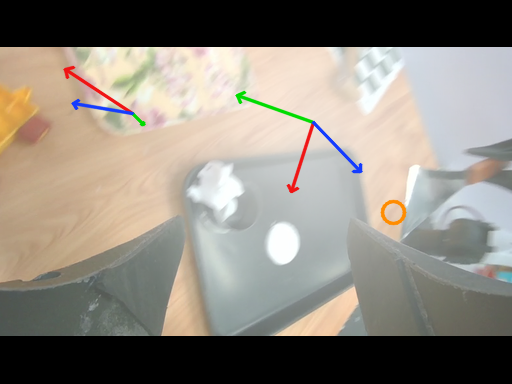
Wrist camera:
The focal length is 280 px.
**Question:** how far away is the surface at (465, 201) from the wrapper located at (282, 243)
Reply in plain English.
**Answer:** That's roughly 28 inches.

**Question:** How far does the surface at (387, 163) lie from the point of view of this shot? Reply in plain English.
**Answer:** Approximately 24 inches.

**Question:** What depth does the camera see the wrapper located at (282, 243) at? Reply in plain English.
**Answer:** I'd say 17 inches.

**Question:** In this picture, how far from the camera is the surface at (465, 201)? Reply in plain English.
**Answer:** The camera is 32 inches from the surface at (465, 201).

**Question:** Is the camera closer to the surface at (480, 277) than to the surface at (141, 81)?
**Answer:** yes

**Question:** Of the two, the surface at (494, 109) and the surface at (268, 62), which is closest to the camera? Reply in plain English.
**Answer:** The surface at (268, 62), I think.

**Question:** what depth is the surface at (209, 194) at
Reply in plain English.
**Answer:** I'd estimate 13 inches.

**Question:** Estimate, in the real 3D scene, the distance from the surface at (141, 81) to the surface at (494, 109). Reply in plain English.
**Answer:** Approximately 31 inches.

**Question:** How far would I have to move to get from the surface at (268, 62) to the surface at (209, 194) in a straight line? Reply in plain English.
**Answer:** roughly 10 inches

